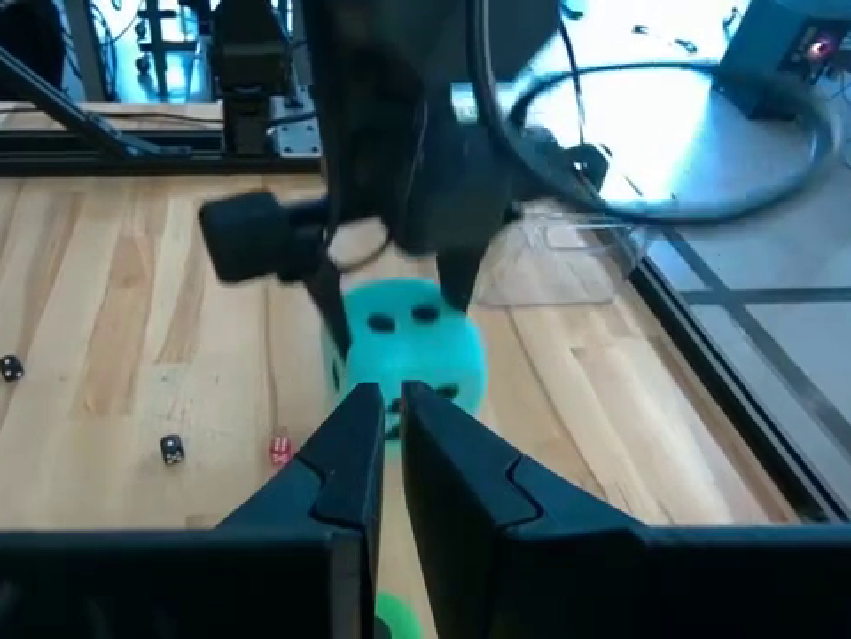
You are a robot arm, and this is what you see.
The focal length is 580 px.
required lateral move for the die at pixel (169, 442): left
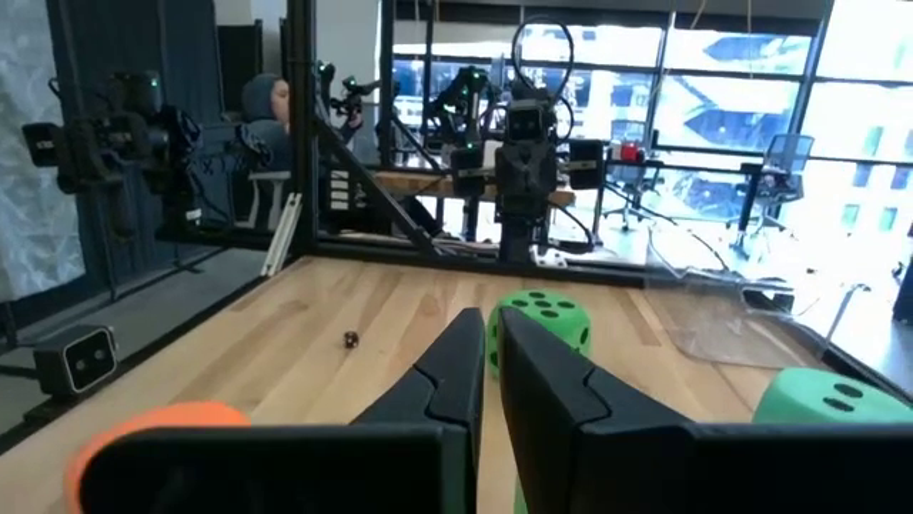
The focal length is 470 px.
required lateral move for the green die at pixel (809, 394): right
